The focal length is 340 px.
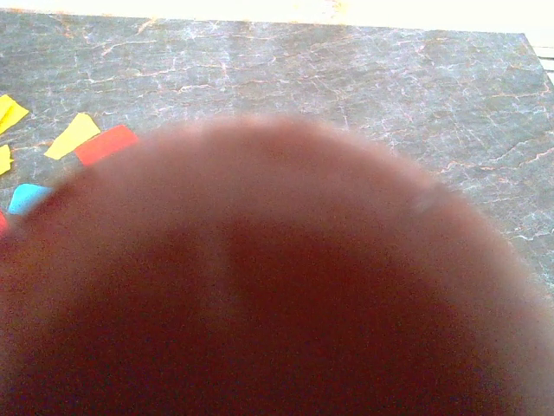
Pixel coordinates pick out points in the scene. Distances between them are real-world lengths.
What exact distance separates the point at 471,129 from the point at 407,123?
2.92 inches

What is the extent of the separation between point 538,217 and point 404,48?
0.279 meters

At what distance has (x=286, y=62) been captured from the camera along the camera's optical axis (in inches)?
17.64

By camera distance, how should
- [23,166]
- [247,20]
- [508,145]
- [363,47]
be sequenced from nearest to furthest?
[23,166]
[508,145]
[363,47]
[247,20]

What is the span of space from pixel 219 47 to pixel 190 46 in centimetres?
4.0

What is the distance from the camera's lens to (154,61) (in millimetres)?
447

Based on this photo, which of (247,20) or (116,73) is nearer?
(116,73)

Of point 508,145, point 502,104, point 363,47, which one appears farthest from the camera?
point 363,47

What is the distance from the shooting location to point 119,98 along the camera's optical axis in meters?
0.409

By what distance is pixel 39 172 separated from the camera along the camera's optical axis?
35.0cm

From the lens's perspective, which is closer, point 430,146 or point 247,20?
point 430,146

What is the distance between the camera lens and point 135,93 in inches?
16.31

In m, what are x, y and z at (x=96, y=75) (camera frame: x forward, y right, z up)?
(0.430, -0.236, 0.166)

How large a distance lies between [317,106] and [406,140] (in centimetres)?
11.1

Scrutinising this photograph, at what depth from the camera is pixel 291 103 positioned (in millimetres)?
407

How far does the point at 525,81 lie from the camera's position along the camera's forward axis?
43.5 cm

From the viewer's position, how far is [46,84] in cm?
42.1

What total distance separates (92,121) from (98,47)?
0.146m

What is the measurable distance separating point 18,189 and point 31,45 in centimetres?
25.3

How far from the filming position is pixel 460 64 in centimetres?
45.1

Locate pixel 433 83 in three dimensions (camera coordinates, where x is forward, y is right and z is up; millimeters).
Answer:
(430, 195, 155)

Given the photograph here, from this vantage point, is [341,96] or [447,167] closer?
[447,167]

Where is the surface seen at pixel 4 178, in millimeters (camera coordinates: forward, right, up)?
(345, -284, 27)
